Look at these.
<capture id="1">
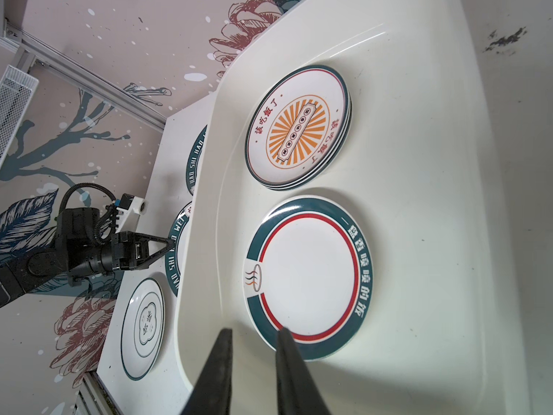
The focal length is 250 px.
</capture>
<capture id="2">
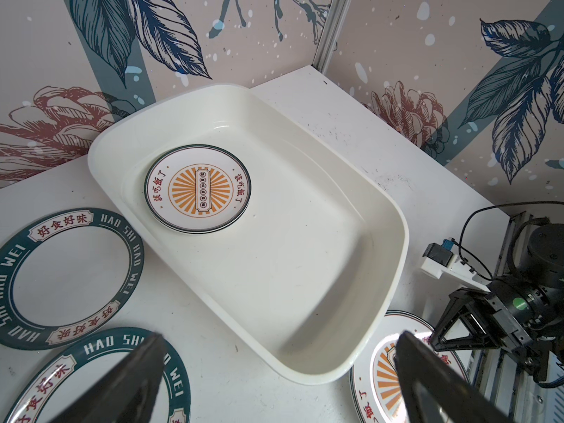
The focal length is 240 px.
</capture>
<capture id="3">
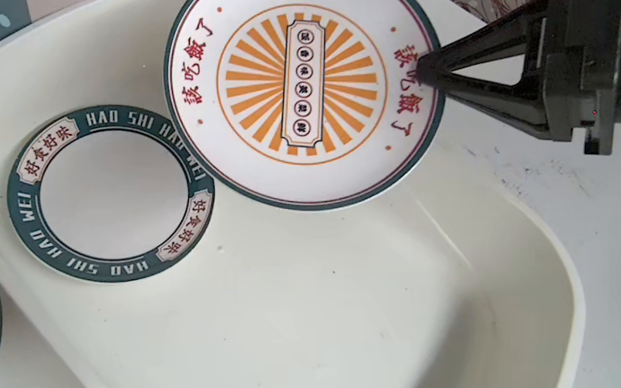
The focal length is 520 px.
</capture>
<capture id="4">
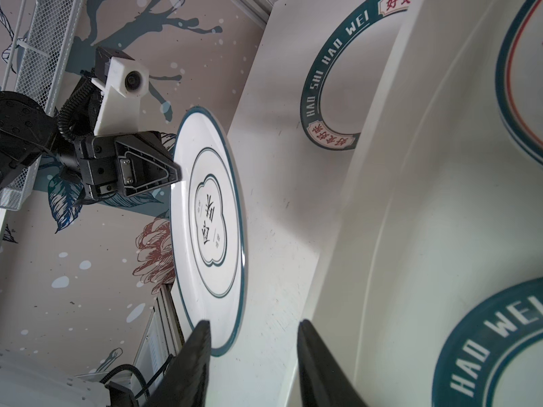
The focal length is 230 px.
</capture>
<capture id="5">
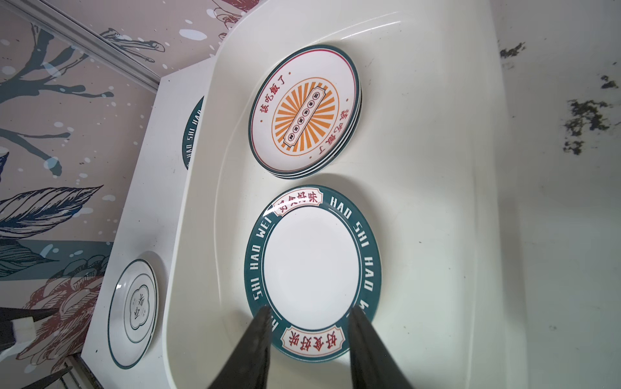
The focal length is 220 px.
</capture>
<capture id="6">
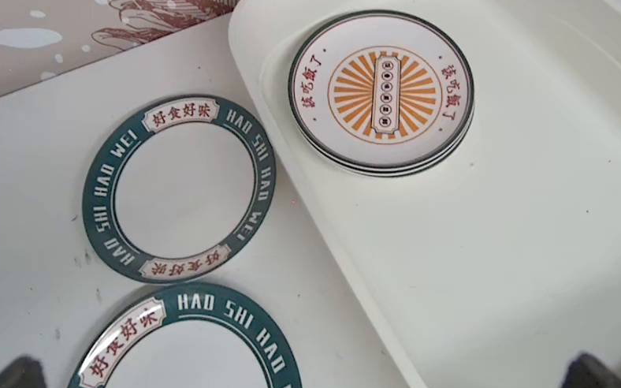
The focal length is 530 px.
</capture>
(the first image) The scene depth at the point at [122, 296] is 62.4 centimeters.
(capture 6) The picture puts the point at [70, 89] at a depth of 57.4 centimeters.
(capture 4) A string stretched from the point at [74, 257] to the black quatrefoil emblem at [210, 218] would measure 53.4 centimeters.
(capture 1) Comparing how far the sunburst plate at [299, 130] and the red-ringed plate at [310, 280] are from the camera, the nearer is the red-ringed plate.
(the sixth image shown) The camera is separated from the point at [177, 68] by 57.7 centimeters.
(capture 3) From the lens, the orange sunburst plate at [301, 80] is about 35.3 centimeters away.
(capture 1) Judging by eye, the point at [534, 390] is 18.9 centimeters from the camera.
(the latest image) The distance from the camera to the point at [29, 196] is 52.2 centimeters.
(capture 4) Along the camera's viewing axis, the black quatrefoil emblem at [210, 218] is 18.8 centimeters out.
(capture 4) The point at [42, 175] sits 42.9 centimeters from the camera.
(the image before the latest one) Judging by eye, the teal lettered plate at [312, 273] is 25.9 centimeters from the camera.
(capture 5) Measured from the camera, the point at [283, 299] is 26.9 centimeters away.
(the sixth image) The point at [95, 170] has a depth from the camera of 51.1 centimeters.
